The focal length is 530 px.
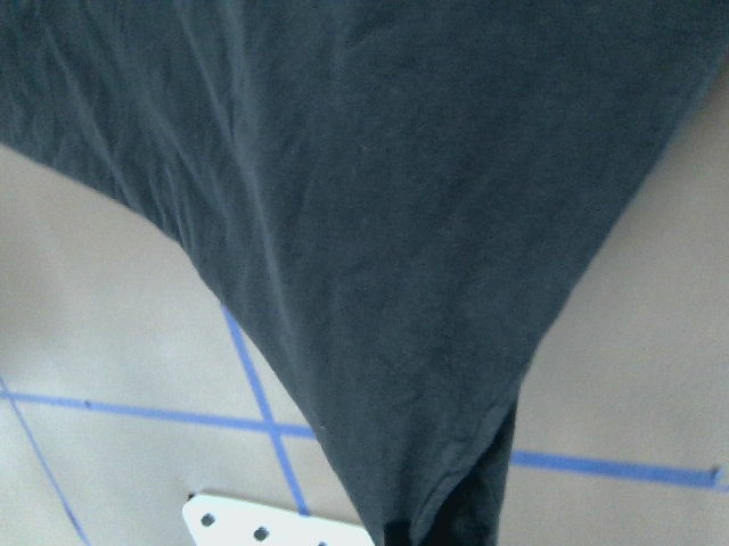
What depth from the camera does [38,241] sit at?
1.324 ft

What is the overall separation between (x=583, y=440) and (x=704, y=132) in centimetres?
15.1

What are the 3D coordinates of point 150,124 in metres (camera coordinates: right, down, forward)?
(-0.118, -0.081, 0.290)

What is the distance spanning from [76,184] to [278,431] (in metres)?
0.217

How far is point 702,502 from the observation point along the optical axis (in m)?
0.244

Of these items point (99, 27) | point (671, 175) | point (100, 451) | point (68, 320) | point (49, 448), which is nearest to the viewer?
point (671, 175)

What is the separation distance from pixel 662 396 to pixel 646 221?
83 mm

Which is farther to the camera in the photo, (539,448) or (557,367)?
(539,448)

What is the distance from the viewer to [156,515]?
1.589 feet

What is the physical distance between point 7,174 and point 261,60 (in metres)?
0.274

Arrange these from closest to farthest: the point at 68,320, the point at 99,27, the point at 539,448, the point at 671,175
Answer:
1. the point at 671,175
2. the point at 539,448
3. the point at 99,27
4. the point at 68,320

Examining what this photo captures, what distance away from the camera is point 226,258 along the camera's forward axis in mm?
281

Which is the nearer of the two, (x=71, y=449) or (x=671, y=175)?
(x=671, y=175)

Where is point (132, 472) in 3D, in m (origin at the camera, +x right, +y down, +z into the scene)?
(-0.211, 0.182, 0.475)

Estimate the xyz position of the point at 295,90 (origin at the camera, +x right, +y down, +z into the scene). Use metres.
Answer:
(-0.029, -0.076, 0.220)

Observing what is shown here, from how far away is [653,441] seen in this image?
242 millimetres

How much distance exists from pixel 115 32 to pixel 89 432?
364 millimetres

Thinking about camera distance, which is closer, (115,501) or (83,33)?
(83,33)

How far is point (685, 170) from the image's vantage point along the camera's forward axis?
0.189 m

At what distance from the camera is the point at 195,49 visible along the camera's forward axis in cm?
25.2

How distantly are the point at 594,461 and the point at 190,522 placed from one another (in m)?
0.357

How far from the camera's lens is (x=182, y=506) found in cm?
45.9

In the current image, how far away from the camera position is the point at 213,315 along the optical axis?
1.131ft
